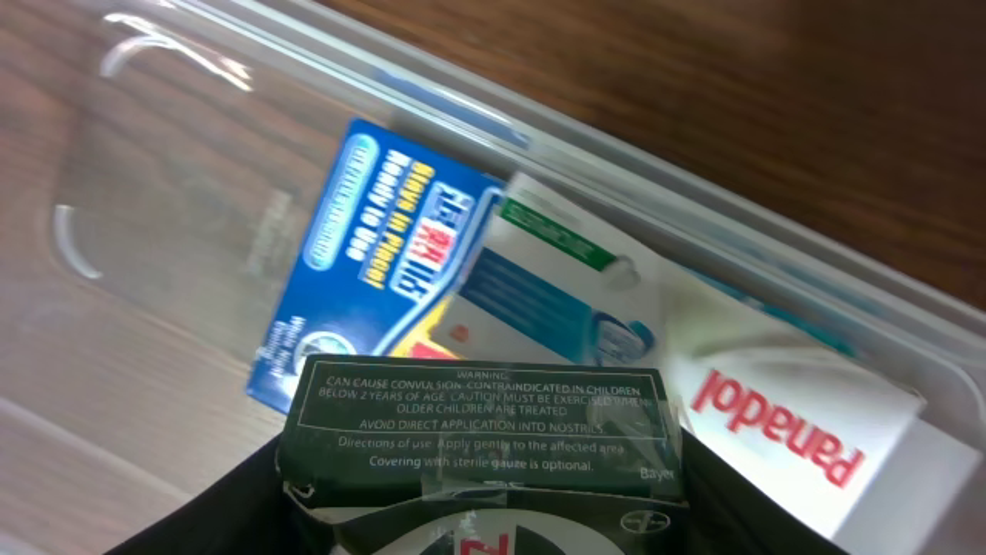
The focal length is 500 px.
nearest fingertip candidate the dark green cardboard box at (486, 417) vs the blue printed packet at (362, 253): The dark green cardboard box.
lens-to-white Panadol carton at (786, 424) distance: 122 mm.
the white Panadol carton at (786, 424) lateral displacement from the jaws: Right 73 mm.
